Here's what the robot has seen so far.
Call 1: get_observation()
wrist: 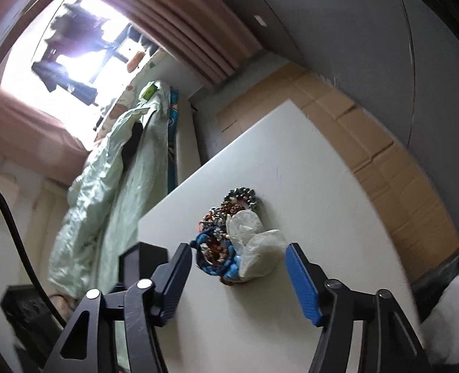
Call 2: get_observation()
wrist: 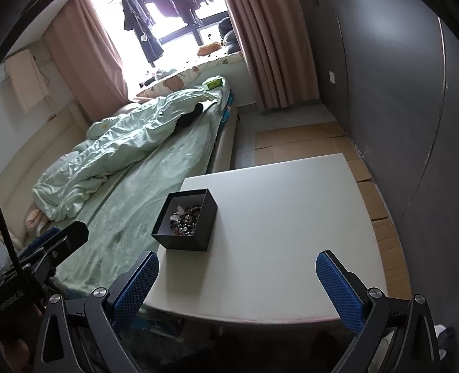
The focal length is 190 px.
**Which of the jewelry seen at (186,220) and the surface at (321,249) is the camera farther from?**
The jewelry seen at (186,220).

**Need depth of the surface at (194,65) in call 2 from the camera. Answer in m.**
~1.525m.

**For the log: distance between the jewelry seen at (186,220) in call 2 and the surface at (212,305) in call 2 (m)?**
~0.171m.

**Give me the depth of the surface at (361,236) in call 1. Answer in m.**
~0.132m.

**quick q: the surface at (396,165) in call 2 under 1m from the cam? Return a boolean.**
True

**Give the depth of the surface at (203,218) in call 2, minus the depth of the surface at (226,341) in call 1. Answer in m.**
0.175m.

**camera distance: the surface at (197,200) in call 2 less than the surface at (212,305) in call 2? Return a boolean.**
False

